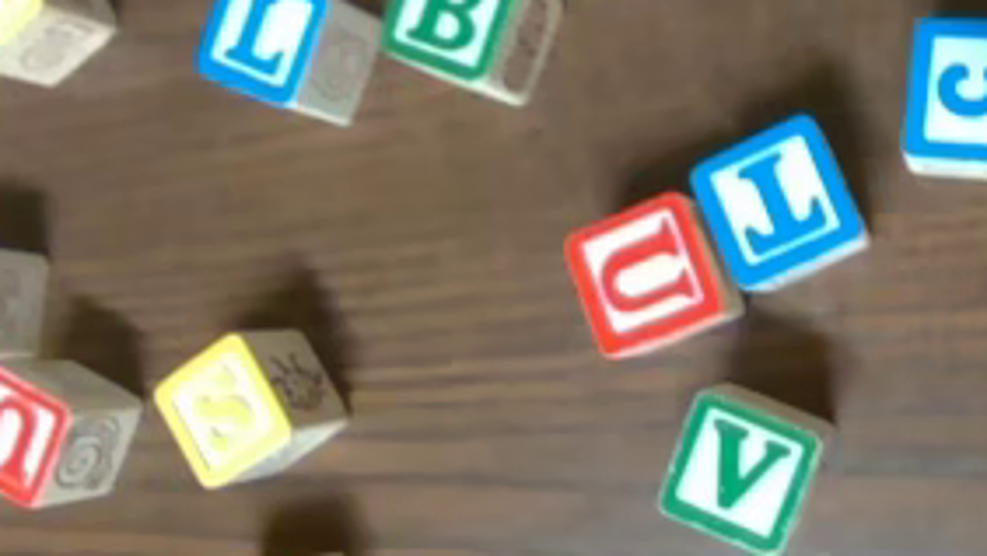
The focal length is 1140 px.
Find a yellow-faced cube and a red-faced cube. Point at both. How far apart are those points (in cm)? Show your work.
Yellow-faced cube: at (250, 403), depth ≈ 28.3 cm
Red-faced cube: at (656, 288), depth ≈ 25.7 cm
Difference in the image plane ≈ 10.5 cm
Depth difference = 28.3 − 25.7 = 2.6 cm
Total distance = √(difference in the image plane² + depth difference²) = √(10.5² + 2.6²) = 10.8 cm
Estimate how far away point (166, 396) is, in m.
0.289
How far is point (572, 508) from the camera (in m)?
0.295
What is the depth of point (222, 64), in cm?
28.4
